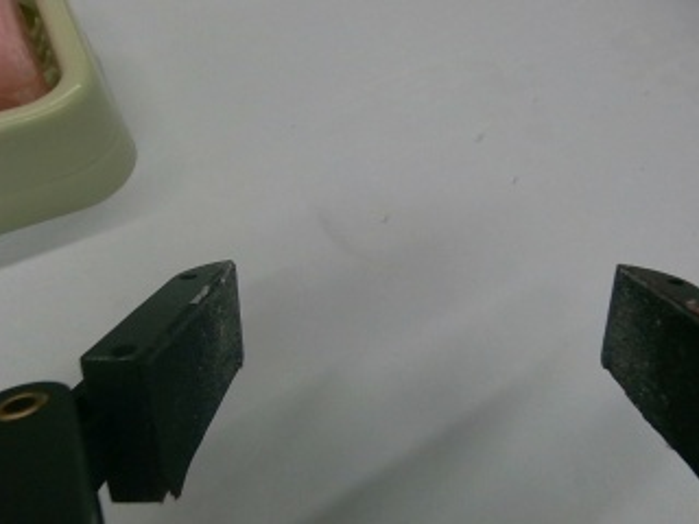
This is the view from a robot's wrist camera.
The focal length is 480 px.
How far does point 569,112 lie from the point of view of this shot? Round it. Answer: 19 centimeters
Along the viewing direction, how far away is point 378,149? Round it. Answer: 17 centimeters
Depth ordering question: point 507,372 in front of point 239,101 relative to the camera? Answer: Yes
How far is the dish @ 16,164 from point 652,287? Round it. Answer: 15 centimeters
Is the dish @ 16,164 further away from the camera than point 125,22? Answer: No
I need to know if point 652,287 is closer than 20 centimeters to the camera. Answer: Yes
